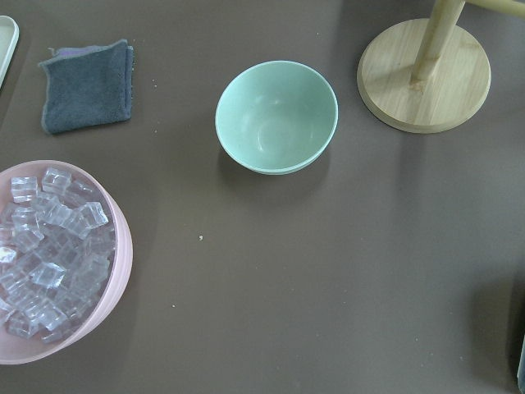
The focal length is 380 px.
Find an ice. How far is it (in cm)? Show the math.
Position in the image: (25, 186)
Endpoints: (23, 177), (25, 201)
Size in pixels = √((25 − 23)² + (201 − 177)²) = 24 px
Physical size ≈ 2.6 cm
Distance = focal length × physical size ÷ size in pixels = 380 × 2.6 ÷ 24 = 41.2 cm
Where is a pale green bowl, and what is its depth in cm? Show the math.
Position in the image: (276, 115)
Endpoints: (225, 91), (328, 142)
Size in pixels = √((328 − 225)² + (142 − 91)²) = 115 px
Physical size ≈ 13.3 cm
Distance = focal length × physical size ÷ size in pixels = 380 × 13.3 ÷ 115 = 43.9 cm
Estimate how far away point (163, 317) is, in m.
0.429
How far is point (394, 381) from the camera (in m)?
0.376
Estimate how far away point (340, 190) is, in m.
0.438
